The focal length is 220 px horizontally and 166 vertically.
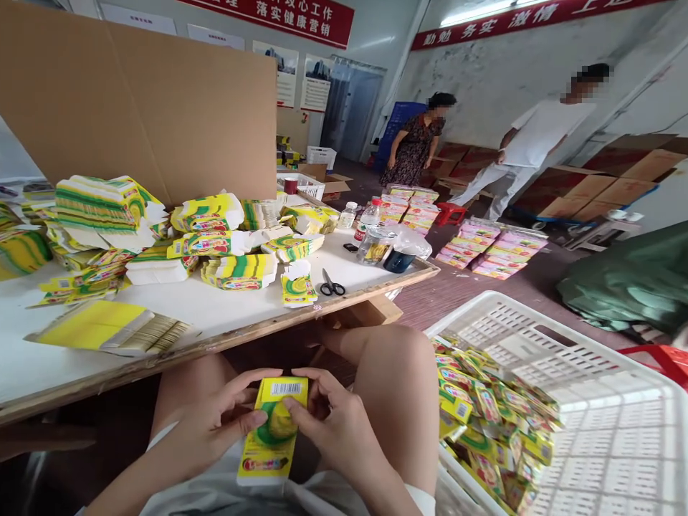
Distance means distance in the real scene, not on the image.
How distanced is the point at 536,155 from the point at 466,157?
191.1 centimetres

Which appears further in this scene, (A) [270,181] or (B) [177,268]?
(A) [270,181]

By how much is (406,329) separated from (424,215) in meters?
1.763

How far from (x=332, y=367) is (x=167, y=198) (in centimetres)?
101.2

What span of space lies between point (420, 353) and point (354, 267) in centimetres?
38.4

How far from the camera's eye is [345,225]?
3.049 ft

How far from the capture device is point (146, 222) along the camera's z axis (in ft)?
1.530

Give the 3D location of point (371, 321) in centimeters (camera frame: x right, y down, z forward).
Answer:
(6.9, 23.0, 63.6)

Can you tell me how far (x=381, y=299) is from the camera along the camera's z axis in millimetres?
627

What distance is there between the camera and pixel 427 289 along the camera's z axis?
5.673 feet

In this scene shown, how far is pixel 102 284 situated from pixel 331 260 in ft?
1.931

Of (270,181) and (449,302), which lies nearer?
(270,181)

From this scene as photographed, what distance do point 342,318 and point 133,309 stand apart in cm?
55.2

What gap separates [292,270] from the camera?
1.973ft

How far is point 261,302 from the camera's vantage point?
1.671ft

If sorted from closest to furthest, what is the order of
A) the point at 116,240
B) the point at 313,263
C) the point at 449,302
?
the point at 116,240 < the point at 313,263 < the point at 449,302

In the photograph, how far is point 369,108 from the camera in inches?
204.31

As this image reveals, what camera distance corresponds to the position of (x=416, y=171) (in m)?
2.763

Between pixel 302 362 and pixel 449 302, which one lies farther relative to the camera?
pixel 449 302

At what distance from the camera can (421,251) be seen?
0.691 meters

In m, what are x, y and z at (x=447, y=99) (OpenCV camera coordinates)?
(0.864, -1.801, 2.033)

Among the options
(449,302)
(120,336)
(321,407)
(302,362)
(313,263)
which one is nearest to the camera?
(321,407)

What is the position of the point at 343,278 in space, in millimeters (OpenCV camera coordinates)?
(-5, 80, 656)
